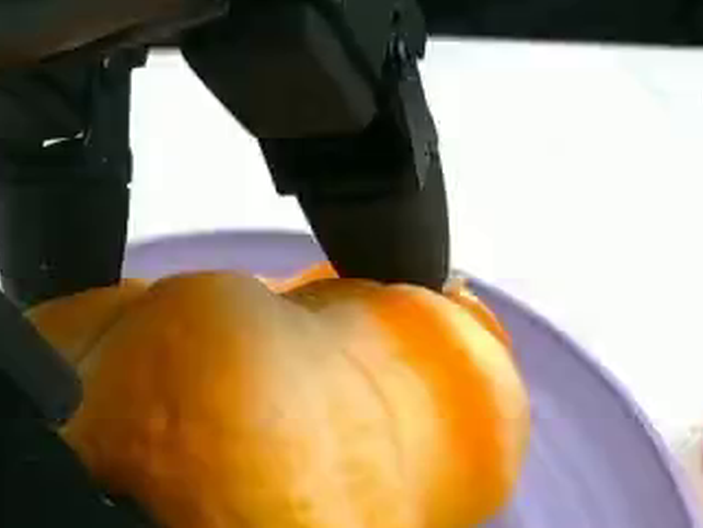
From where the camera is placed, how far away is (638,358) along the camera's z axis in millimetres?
286

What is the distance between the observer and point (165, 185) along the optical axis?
1.139 ft

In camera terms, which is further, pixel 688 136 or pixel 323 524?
pixel 688 136

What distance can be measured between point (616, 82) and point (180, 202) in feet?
0.845

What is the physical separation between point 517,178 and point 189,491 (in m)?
0.294

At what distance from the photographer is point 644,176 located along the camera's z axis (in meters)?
0.385

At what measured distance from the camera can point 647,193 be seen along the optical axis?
1.222 feet

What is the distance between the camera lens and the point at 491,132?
408mm

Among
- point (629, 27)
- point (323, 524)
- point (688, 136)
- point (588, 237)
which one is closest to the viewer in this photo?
point (323, 524)

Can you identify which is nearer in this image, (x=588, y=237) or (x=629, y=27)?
(x=588, y=237)

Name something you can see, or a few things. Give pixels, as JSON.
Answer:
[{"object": "bread", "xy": [296, 439]}]

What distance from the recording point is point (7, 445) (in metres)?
0.085

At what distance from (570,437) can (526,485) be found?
0.017m

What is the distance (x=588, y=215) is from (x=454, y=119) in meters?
0.091

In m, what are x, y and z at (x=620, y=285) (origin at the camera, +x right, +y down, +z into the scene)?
(0.096, 0.007, 0.317)

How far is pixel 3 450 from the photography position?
85 mm

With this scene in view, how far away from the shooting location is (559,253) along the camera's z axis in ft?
1.084

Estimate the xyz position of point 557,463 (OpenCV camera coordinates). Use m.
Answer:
(0.054, 0.052, 0.233)
